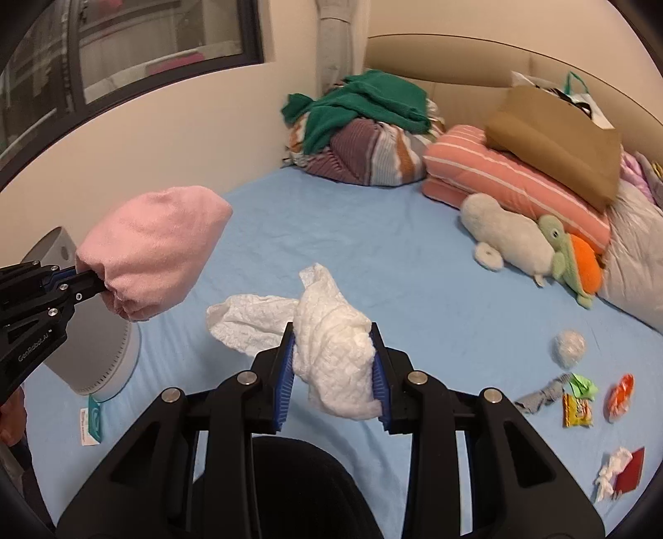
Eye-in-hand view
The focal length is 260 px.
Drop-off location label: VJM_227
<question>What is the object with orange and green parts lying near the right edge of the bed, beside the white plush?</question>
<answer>It is a stuffed toy that looks like a turtle.</answer>
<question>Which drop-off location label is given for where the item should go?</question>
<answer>VJM_227</answer>
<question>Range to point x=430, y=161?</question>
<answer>64.8 cm</answer>
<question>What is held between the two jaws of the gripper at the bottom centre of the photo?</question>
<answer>A crumpled white tissue</answer>
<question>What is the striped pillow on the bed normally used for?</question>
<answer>Resting your head on</answer>
